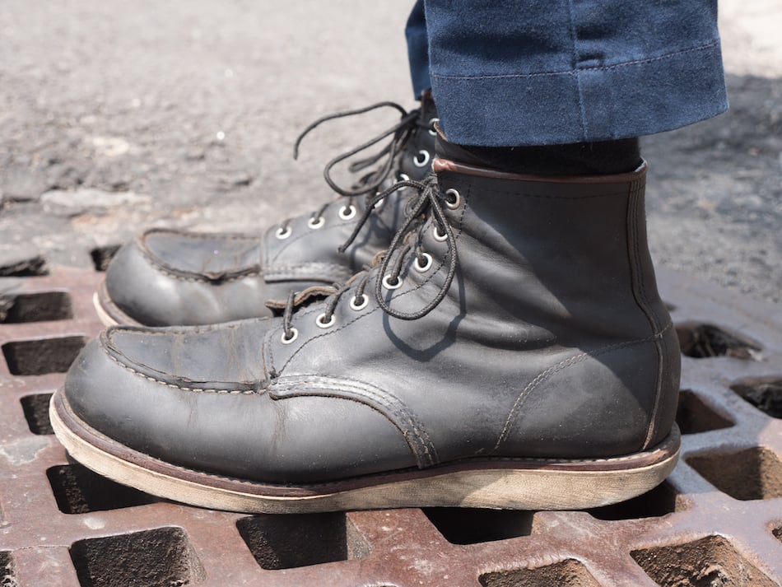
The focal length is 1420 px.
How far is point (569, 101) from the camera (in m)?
0.646
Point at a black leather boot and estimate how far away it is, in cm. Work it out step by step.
Position in the image: (416, 367)
Edge pixels: (65, 446), (667, 318)
Span in pixels = sqrt((667 - 65)^2 + (446 - 318)^2) = 615 px
Real span: about 30.8 cm
Distance from the camera = focal length * real span / span in pixels = 1420 * 30.8 / 615 = 71.1 cm
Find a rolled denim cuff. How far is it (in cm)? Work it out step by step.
Position in the image: (584, 100)
Edge pixels: (440, 115), (724, 86)
Span in pixels = sqrt((724 - 440)^2 + (115 - 86)^2) = 285 px
Real span: about 13.1 cm
Distance from the camera = focal length * real span / span in pixels = 1420 * 13.1 / 285 = 65.3 cm
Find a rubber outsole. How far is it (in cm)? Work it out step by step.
Position in the image: (380, 488)
Edge pixels: (59, 439), (657, 483)
Span in pixels = sqrt((657 - 59)^2 + (483 - 439)^2) = 600 px
Real span: about 30.3 cm
Distance from the camera = focal length * real span / span in pixels = 1420 * 30.3 / 600 = 71.7 cm
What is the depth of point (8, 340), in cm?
88.4
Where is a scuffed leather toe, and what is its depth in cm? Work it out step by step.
Position in the image: (219, 407)
Edge pixels: (73, 365), (411, 462)
Span in pixels = sqrt((411 - 73)^2 + (462 - 365)^2) = 352 px
Real span: about 17.7 cm
Distance from the camera = focal length * real span / span in pixels = 1420 * 17.7 / 352 = 71.4 cm
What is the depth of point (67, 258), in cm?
102.0
